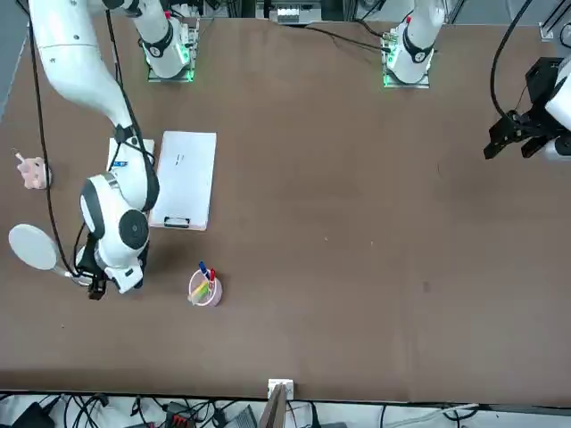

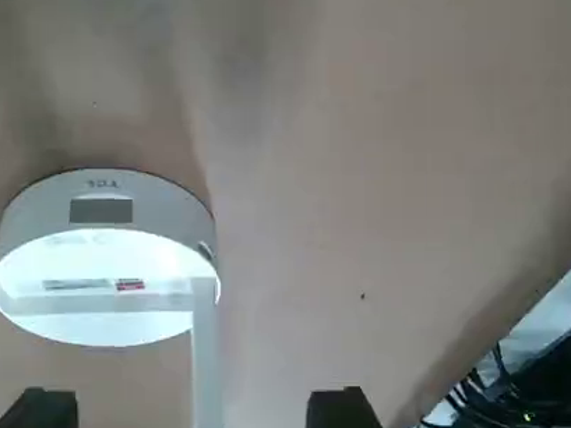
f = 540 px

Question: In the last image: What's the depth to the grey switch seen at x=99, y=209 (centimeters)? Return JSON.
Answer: {"answer_cm": 23.5}

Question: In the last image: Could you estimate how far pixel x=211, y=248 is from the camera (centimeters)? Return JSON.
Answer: {"answer_cm": 27.4}

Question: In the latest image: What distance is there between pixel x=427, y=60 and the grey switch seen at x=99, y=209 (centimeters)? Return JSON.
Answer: {"answer_cm": 15.5}

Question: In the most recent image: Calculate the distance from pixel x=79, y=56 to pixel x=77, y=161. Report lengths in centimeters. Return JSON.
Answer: {"answer_cm": 5.7}

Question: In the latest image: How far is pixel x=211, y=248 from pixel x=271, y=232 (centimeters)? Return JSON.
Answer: {"answer_cm": 4.8}

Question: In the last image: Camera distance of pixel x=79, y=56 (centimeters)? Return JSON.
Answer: {"answer_cm": 20.4}

